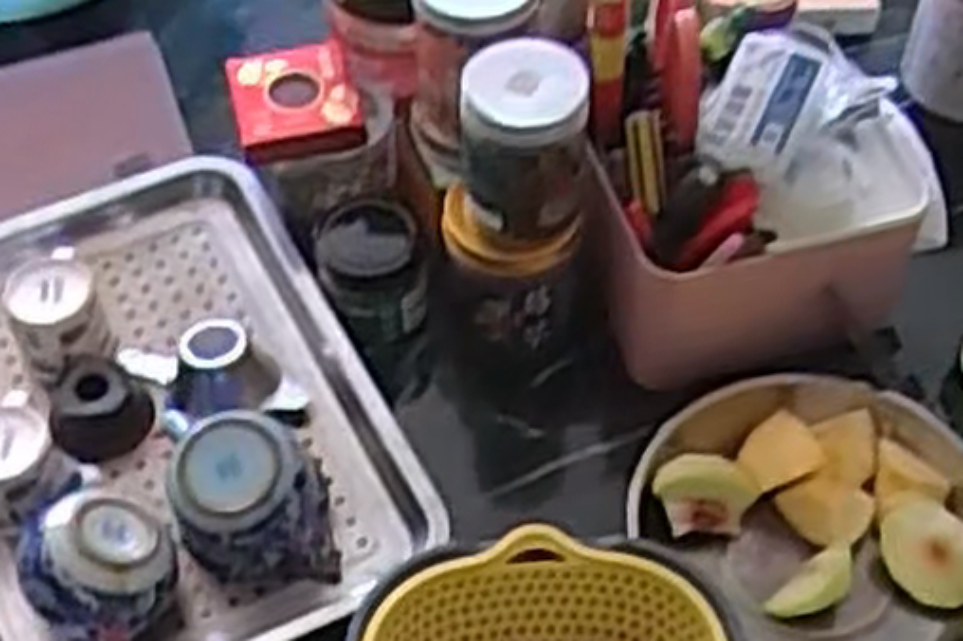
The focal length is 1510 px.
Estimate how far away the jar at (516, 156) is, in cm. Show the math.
Endpoints: (534, 37), (505, 275)
Actual span ≈ 13.8 cm
Span in the image = √((534 − 505)² + (275 − 37)²) = 240 px
Depth = focal length × actual span ÷ span in the image = 1510 × 13.8 ÷ 240 = 86.8 cm
